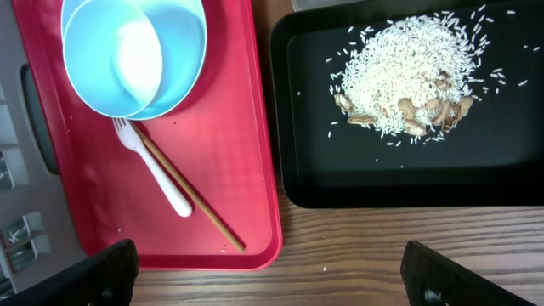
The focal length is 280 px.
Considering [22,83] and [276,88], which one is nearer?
[276,88]

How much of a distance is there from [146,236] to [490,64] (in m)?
0.442

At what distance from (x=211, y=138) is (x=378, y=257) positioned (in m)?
0.237

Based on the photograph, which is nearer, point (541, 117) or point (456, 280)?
point (456, 280)

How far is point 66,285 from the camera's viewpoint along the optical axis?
2.48 inches

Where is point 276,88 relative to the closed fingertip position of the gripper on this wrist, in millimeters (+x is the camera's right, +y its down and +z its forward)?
(7, -99, 182)

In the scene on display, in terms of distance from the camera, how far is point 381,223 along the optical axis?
0.305 meters

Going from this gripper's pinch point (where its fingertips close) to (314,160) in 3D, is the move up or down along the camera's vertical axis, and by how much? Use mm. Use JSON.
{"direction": "up", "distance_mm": 26}

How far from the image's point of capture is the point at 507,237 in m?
0.280

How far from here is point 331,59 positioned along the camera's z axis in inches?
11.00

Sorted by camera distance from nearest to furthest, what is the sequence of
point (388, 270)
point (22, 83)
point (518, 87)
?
point (518, 87) → point (388, 270) → point (22, 83)

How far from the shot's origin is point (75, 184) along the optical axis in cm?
38.4

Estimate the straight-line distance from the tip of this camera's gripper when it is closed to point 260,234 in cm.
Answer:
25.3

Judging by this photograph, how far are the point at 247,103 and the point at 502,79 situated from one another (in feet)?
0.804

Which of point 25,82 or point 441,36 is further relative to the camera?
point 25,82

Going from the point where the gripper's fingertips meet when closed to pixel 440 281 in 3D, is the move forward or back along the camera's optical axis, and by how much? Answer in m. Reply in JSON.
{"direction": "back", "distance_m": 0.021}

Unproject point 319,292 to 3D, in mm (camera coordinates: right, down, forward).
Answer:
(62, 174, 340)

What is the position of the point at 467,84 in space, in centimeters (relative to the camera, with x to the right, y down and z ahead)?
(18.6, -6.4, 25.6)

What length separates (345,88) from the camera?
0.923ft

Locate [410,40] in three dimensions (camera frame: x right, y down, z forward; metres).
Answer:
(0.133, -0.106, 0.258)

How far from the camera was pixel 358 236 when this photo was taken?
314 millimetres

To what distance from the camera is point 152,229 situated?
375mm

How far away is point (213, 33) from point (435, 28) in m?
0.220

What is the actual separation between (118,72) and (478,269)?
46.6cm

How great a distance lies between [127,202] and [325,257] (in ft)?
0.890

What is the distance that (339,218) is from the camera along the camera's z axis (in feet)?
1.032

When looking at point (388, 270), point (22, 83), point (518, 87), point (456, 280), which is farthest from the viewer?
point (22, 83)
